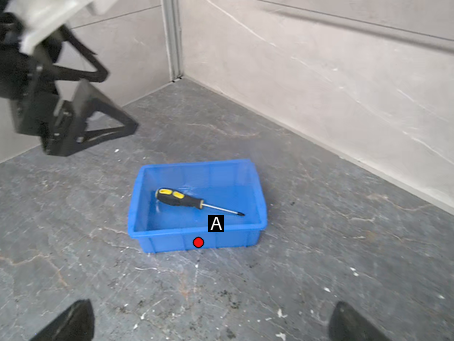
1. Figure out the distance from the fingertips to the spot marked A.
27.7 cm
